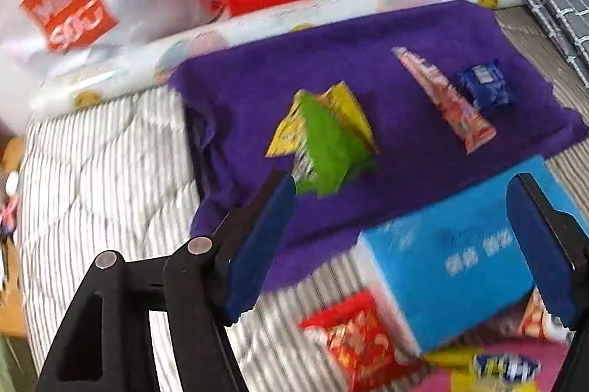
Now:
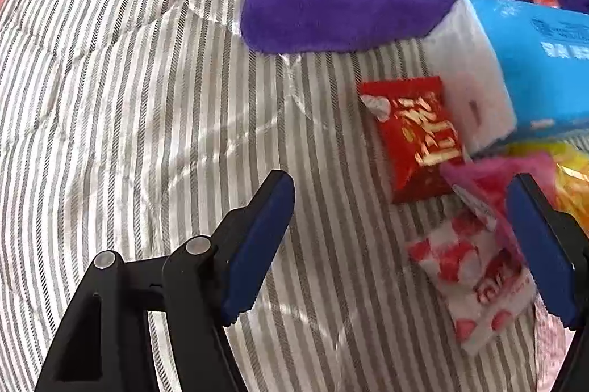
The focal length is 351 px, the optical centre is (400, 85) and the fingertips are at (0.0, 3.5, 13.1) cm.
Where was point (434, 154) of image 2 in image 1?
[371, 366]
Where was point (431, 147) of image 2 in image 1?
[367, 363]
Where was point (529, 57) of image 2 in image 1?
[427, 290]
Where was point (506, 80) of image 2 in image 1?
[407, 319]
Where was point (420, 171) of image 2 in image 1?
[361, 381]
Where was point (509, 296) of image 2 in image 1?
out of view
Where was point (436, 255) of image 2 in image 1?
out of view
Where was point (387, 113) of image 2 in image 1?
[325, 343]
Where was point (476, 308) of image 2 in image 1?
out of view
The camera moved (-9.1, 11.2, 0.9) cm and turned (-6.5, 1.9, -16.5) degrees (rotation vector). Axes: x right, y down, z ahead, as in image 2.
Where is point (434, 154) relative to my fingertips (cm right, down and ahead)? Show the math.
Match in image 1: (371, 366)
Lens distortion: too large to triangulate
Depth by eye ≈ 17.7 cm
Right of the camera = (x − centre x) × depth / focal length = (434 − 400) × 17.7 / 351 = 1.7 cm
Down from the camera = (y − centre y) × depth / focal length = (154 − 85) × 17.7 / 351 = 3.5 cm
From the fingertips = (right, down, depth) − fingertips = (1.7, 3.5, 17.7) − (0.0, 3.5, 13.1) = (1.7, 0.0, 4.6) cm
Would the fingertips close on that exact spot? no
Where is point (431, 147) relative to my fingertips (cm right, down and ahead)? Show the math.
Match in image 1: (367, 363)
Lens distortion: too large to triangulate
Depth by eye ≈ 17.9 cm
Right of the camera = (x − centre x) × depth / focal length = (431 − 400) × 17.9 / 351 = 1.6 cm
Down from the camera = (y − centre y) × depth / focal length = (147 − 85) × 17.9 / 351 = 3.2 cm
From the fingertips = (right, down, depth) − fingertips = (1.6, 3.2, 17.9) − (0.0, 3.5, 13.1) = (1.6, -0.3, 4.8) cm
Would the fingertips close on that exact spot? no
